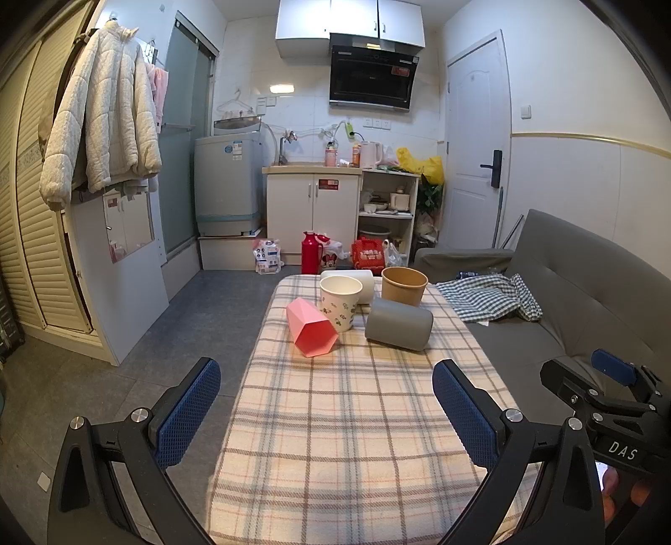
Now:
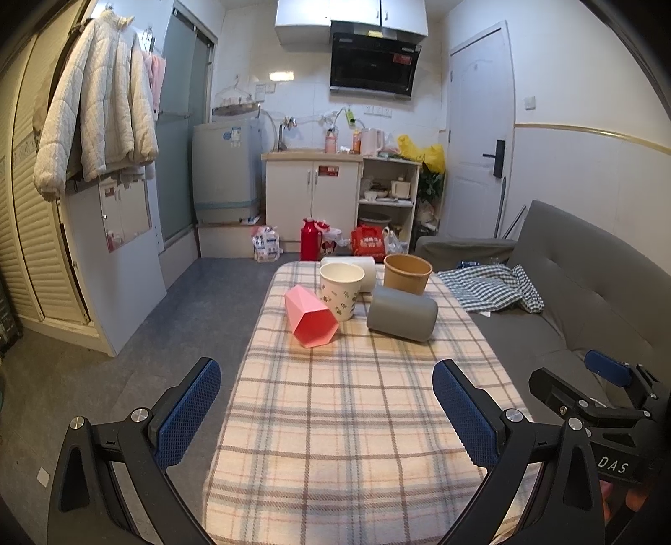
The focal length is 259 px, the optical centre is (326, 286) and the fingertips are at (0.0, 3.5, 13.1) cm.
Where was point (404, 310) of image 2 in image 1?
[401, 320]
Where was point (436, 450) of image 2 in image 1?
[431, 453]
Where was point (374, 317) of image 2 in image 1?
[372, 328]
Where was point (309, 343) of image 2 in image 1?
[310, 353]
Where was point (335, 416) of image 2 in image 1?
[334, 421]
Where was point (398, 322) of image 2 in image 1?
[395, 332]
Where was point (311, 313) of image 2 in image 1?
[311, 324]
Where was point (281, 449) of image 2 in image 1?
[283, 451]
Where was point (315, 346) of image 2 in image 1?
[316, 356]
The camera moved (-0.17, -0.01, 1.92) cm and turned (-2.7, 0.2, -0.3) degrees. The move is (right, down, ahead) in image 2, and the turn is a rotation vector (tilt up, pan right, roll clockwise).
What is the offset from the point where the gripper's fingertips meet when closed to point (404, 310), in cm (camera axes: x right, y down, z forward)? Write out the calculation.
In image 1: (401, 320)
Lens distortion: small
Corrected for the turn = (401, 320) rotated by (2.7, -0.2, 0.3) degrees = (399, 308)
Parallax in x = 399 - 404 = -5 px, too small to triangulate
Depth by eye ≈ 37.2 cm
Right of the camera ≈ 11.7 cm
Down from the camera ≈ 3.5 cm
From the fingertips = (right, down, depth) - fingertips = (11.7, 3.5, 37.2) - (0.0, 3.5, 13.1) = (11.7, 0.0, 24.1) cm
Between the fingers? no
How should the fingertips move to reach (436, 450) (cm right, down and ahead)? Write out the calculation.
In image 1: (431, 453)
Lens distortion: noticeable, but triangulation still works here
Corrected for the turn = (431, 453) rotated by (2.7, -0.2, 0.3) degrees = (426, 437)
Parallax in y = 437 - 450 = -13 px
Pixels from centre = 437 - 286 = 151 px
Depth = (focal length · move down - pixels from centre · move ahead) / parallax = (259 · (-0.01) - 151 · 1.92) / (-13) = (-2.59 - 289.92) / (-13) = -292.51 / (-13) = 22.5 cm
Right of the camera ≈ 12.2 cm
Down from the camera ≈ 18.1 cm
From the fingertips = (right, down, depth) - fingertips = (12.2, 18.1, 22.5) - (0.0, 3.5, 13.1) = (12.2, 14.6, 9.4) cm
Between the fingers? no
